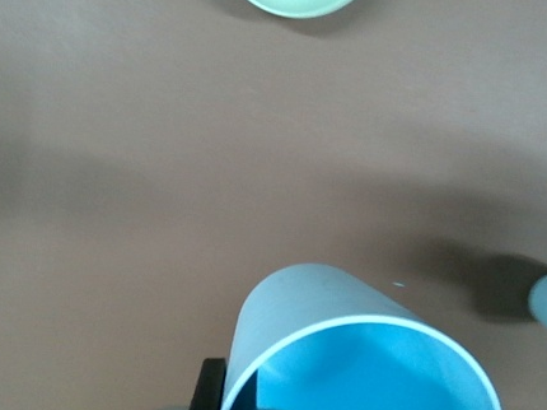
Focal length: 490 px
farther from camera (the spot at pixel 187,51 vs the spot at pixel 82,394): spot at pixel 82,394
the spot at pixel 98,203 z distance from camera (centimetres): 47.8
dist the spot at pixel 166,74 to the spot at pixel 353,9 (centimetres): 17.7
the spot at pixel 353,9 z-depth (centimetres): 44.3
